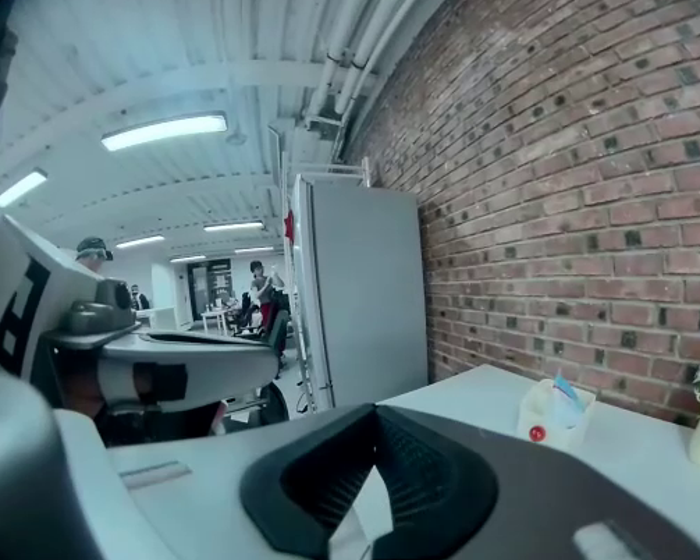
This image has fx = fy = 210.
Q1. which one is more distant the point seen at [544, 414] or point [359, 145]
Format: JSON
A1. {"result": "point [359, 145]"}

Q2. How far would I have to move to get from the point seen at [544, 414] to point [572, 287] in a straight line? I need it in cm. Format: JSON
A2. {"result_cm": 35.3}

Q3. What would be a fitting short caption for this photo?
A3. Wide-angle view of a brick-walled workspace

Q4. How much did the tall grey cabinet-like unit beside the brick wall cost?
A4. Can't tell from the photo

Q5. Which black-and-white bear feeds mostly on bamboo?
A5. The giant panda feeds mostly on bamboo.

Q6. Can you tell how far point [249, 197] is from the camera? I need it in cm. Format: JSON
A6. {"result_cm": 343.3}

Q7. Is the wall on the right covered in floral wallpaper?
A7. No, it's bare brick

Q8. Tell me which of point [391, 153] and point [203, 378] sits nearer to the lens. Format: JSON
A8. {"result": "point [203, 378]"}

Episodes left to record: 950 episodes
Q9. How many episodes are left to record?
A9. 950 episodes

